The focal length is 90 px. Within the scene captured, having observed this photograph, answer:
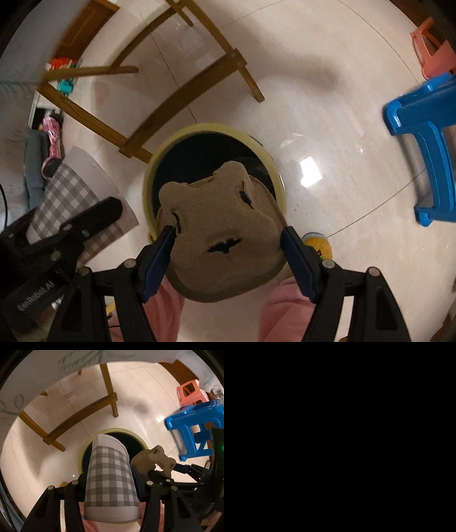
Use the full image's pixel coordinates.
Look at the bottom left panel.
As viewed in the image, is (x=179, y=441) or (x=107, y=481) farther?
(x=179, y=441)

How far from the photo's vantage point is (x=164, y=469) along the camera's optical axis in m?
0.121

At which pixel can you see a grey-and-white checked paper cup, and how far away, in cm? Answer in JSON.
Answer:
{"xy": [110, 478], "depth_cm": 7.1}

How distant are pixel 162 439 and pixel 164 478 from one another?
20.11 inches

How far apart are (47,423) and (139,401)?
663mm

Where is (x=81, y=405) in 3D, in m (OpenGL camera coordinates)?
(-0.197, 0.256, -0.497)

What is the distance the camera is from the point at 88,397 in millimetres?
504

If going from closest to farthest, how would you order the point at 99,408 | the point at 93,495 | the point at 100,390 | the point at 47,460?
the point at 93,495 → the point at 99,408 → the point at 47,460 → the point at 100,390

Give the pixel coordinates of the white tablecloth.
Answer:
[42, 371]

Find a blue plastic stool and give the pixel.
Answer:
[196,428]

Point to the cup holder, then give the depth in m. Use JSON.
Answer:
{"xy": [154, 459], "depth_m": 0.130}

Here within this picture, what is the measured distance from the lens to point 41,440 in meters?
0.463

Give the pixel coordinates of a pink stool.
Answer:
(190, 392)

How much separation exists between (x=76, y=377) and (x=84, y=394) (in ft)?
0.760

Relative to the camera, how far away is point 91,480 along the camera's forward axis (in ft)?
0.246

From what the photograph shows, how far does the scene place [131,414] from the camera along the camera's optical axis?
517 millimetres

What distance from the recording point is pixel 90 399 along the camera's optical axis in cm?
50.4

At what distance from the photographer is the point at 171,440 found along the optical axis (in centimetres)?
53.6

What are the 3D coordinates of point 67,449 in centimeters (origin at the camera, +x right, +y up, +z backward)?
(-26.9, -2.7, -47.7)

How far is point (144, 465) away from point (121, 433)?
0.153 m

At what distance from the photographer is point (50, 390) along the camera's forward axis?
47.9 cm

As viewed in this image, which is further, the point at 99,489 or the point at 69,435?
the point at 69,435
